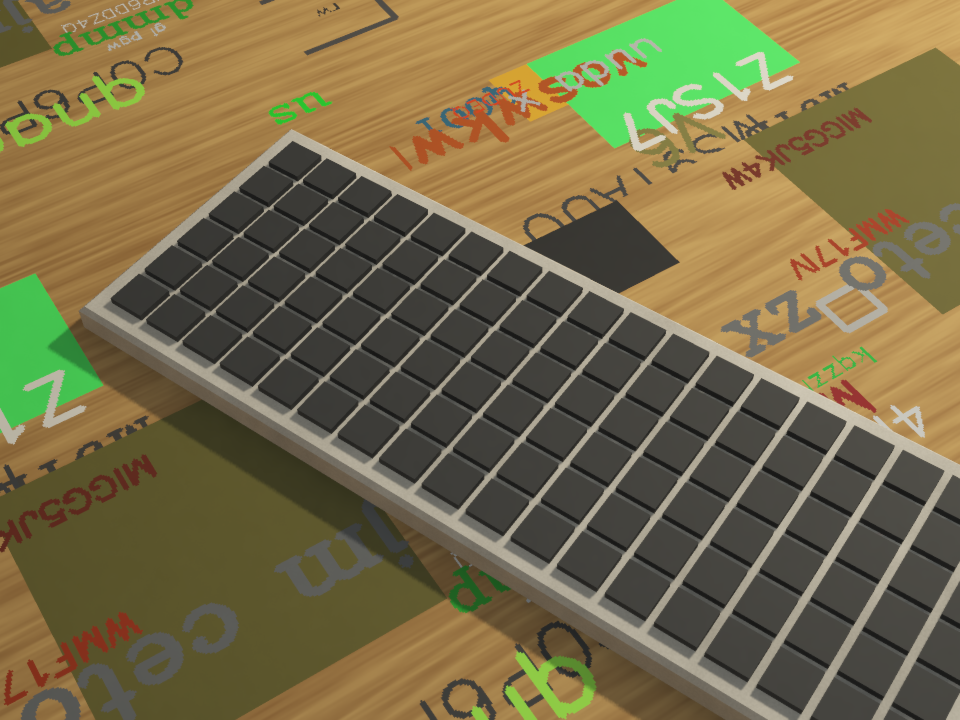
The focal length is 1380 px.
<question>Using depth, how far is pixel (775, 494) from pixel (893, 379) (metres)?</question>
<answer>Roughly 0.088 m in a straight line.</answer>
<question>What's the range from the camera to pixel (575, 533) (metres)?</question>
<answer>0.478 m.</answer>
<question>Looking at this photo, what's the depth of the keyboard @ (563, 440) (metres)?</question>
<answer>Somewhere near 0.500 m.</answer>
<question>Camera-to-pixel (893, 379) range (metres)?</question>
<answer>Roughly 0.539 m from the viewpoint.</answer>
<question>What's the depth to pixel (845, 114) (metres)?</question>
<answer>Close to 0.636 m.</answer>
<question>Depth reading at pixel (775, 494) (metres)?</question>
<answer>I'd estimate 0.485 m.</answer>
<question>Depth order question: does pixel (4, 710) come after pixel (872, 354) going away from the camera? Return a boolean.</question>
<answer>False</answer>
